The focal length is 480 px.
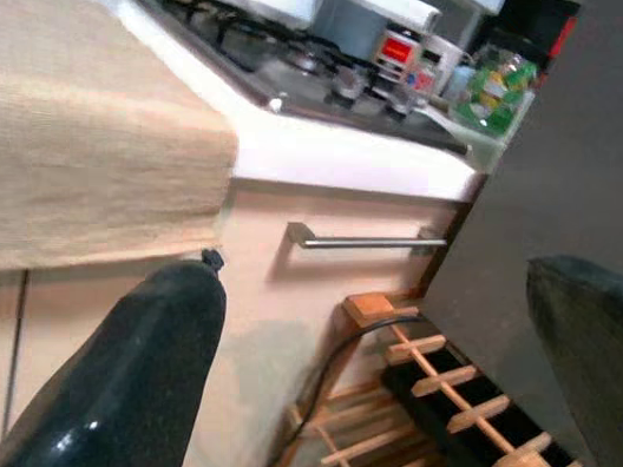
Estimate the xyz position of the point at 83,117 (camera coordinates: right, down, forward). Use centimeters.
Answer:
(-12.4, -6.3, 26.5)

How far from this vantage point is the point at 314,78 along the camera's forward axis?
0.545m

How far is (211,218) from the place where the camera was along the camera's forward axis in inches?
13.36

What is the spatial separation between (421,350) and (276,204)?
229mm

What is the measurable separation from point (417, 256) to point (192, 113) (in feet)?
1.031

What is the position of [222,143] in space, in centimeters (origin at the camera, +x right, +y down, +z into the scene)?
(-5.8, -5.9, 31.6)

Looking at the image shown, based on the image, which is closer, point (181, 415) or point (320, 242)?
point (181, 415)

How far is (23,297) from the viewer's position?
334 mm

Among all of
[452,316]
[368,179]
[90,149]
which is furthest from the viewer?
[452,316]

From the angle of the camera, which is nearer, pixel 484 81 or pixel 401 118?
pixel 401 118

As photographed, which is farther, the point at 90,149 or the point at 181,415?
the point at 90,149

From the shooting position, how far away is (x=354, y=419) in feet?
2.010

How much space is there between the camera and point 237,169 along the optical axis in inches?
13.52

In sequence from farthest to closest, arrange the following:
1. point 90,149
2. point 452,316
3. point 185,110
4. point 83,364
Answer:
point 452,316 → point 185,110 → point 90,149 → point 83,364

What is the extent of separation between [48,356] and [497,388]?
39.9cm

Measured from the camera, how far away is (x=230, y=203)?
0.374 metres

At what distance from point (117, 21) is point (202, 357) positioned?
1.580 feet

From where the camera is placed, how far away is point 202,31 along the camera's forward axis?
541 mm

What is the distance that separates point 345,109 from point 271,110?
0.277 feet

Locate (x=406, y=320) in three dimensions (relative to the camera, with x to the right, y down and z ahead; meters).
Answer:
(0.105, 0.096, 0.529)

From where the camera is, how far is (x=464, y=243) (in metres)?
0.497

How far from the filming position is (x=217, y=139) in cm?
31.5

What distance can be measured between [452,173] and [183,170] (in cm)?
28.2
